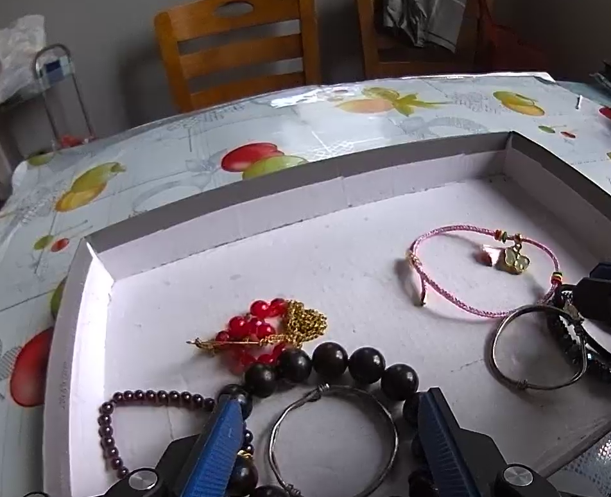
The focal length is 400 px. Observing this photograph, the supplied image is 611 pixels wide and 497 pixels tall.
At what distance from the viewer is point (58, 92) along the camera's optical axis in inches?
35.88

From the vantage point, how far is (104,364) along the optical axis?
0.565 ft

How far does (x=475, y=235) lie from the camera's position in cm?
21.9

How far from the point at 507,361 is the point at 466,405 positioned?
0.099 feet

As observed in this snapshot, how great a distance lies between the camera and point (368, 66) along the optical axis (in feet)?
3.368

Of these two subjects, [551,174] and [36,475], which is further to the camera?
[551,174]

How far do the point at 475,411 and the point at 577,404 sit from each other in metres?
0.048

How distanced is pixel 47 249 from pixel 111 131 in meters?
0.984

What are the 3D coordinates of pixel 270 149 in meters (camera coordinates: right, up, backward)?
(-0.031, 0.087, -0.338)

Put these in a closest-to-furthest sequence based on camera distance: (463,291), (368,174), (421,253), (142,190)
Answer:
(463,291)
(421,253)
(368,174)
(142,190)

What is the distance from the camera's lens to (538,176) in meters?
0.234

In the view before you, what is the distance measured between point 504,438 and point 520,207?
16.5 centimetres

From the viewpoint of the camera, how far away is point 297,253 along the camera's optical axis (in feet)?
0.718

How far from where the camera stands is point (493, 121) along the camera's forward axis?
1.209ft

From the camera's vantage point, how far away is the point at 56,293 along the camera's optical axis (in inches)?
8.78

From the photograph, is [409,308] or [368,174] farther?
[368,174]

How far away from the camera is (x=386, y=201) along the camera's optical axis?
25.0 centimetres

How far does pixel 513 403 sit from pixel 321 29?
1.154m

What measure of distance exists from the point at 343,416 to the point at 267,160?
23.2 cm

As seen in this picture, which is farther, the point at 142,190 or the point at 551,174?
the point at 142,190

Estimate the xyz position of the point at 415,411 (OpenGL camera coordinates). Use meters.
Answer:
(0.039, -0.057, -0.128)

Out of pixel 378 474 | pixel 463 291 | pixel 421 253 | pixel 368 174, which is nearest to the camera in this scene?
pixel 378 474

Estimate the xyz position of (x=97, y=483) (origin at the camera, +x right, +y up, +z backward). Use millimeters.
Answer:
(-83, -87, -118)
